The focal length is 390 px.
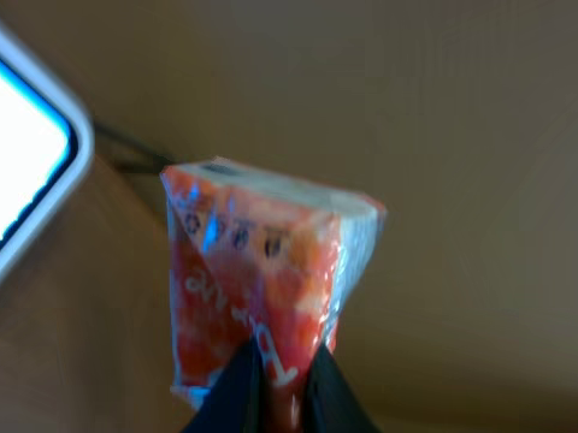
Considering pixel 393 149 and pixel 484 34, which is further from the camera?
pixel 393 149

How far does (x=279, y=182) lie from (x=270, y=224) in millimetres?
22

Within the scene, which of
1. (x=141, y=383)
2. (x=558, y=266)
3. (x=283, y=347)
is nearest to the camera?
(x=283, y=347)

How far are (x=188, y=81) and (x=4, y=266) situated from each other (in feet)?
0.434

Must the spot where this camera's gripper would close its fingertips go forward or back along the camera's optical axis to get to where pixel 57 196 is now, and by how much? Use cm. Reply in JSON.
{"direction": "forward", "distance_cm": 7.4}

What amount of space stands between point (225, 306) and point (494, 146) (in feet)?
0.598

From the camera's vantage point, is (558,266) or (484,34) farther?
(558,266)

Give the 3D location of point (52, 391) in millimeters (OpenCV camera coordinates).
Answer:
(-153, 113, 247)

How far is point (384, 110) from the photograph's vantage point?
208 millimetres

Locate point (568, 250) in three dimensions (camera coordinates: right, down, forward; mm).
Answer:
(188, 23, 262)

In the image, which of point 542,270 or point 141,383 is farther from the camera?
point 141,383

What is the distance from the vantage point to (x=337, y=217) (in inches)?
2.98

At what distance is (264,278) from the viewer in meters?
0.077

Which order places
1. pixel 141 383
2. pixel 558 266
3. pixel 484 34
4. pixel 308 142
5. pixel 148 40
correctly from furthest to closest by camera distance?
pixel 141 383 > pixel 558 266 > pixel 308 142 > pixel 148 40 > pixel 484 34

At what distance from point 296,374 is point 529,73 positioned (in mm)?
175

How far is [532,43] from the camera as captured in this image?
166 millimetres

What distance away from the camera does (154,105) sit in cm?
24.3

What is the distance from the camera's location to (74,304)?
0.265m

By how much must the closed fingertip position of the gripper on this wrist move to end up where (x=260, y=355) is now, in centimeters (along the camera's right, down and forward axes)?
(-0.4, -0.6, -1.4)

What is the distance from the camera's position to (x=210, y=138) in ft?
0.842

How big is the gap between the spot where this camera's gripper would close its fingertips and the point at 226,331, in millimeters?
15

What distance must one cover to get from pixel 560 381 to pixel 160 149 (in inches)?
17.96

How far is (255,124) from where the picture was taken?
237 millimetres

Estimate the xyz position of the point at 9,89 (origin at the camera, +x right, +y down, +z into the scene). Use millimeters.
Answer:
(-107, -49, 146)

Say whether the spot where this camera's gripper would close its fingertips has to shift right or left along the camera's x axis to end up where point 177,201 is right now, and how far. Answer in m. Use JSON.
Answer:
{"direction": "left", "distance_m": 0.024}

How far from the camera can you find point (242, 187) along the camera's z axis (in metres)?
0.084

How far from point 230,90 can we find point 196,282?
0.153 meters
